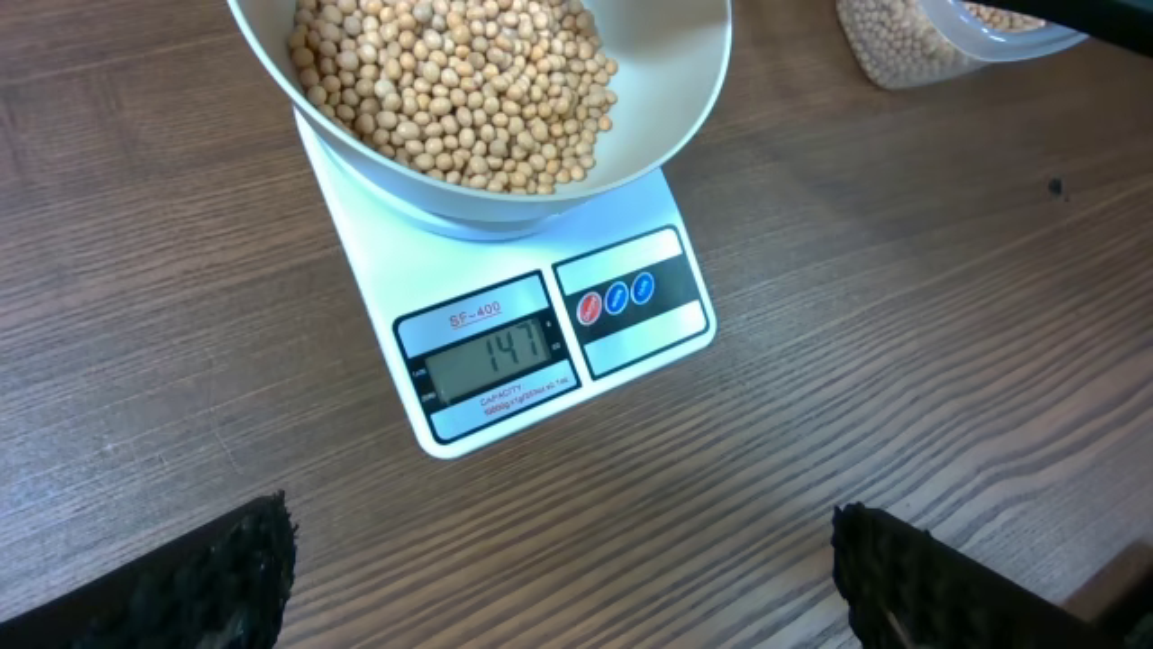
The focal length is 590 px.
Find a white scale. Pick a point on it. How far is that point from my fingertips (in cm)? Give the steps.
Where the fingertips would meet: at (573, 533), depth: about 9.5 cm
White scale: at (534, 314), depth: about 25.7 cm
Forward = object depth - fingertip depth = 25.7 - 9.5 = 16.2 cm
Right of the fingertips: about -1.9 cm
Down from the fingertips: about -3.9 cm
Distance = sqrt(forward^2 + right^2 + down^2) = sqrt(16.2^2 + (-1.9)^2 + (-3.9)^2) = 16.8 cm
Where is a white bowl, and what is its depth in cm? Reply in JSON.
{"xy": [667, 36], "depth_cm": 23.9}
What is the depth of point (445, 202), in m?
0.19
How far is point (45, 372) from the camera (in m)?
0.21
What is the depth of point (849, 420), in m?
0.32
